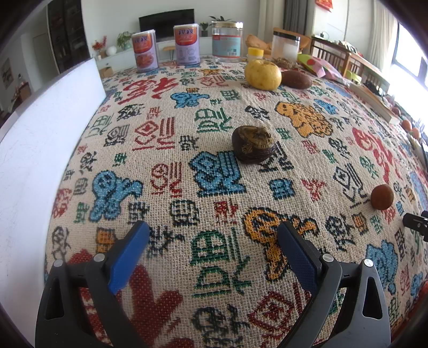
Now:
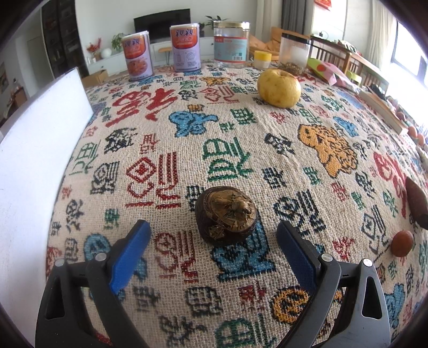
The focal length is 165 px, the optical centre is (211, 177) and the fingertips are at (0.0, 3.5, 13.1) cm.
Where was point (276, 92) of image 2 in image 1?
[258, 76]
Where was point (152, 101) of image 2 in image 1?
[157, 86]
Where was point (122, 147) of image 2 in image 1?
[132, 116]
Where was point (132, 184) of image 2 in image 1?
[138, 137]
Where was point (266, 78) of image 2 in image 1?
[251, 66]
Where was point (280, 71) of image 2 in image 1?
[263, 61]
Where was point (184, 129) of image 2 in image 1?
[181, 103]
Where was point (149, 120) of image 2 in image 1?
[154, 98]
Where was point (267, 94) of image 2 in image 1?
[251, 79]
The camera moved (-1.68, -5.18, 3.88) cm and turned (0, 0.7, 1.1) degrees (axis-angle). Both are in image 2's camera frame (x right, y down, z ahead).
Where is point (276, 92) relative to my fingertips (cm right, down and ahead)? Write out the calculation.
Same point in image 1: (258, 76)
Lens distortion: large, but it mostly cancels out here
Corrected for the turn = (258, 76) rotated by (0, -0.7, -1.1) degrees = (254, 75)
Shift in x = 254 − 276 = -22 px
Pixels from centre = 254 − 211 = 43 px
Depth = (focal length × move right − pixels from centre × move ahead) / shift = (165 × (-1.68) − 43 × 3.88) / (-22) = (-277.2 − 166.84) / (-22) = -444.04 / (-22) = 20.2 cm
Right of the camera ≈ 9.3 cm
Down from the camera ≈ -12.2 cm
Offset = (right, down, depth) − fingertips = (9.3, -12.2, 20.2) − (0.0, 3.5, 13.1) = (9.3, -15.7, 7.1) cm
If I closed now, would that point be between the fingertips? no
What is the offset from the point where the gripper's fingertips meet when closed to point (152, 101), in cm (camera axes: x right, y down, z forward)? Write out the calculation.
Same point in image 1: (157, 86)
Lens distortion: too large to triangulate
Depth by eye ≈ 23.3 cm
Right of the camera ≈ -9.6 cm
Down from the camera ≈ -12.2 cm
Offset = (right, down, depth) − fingertips = (-9.6, -12.2, 23.3) − (0.0, 3.5, 13.1) = (-9.6, -15.7, 10.2) cm
If I closed now, would that point be between the fingertips? no
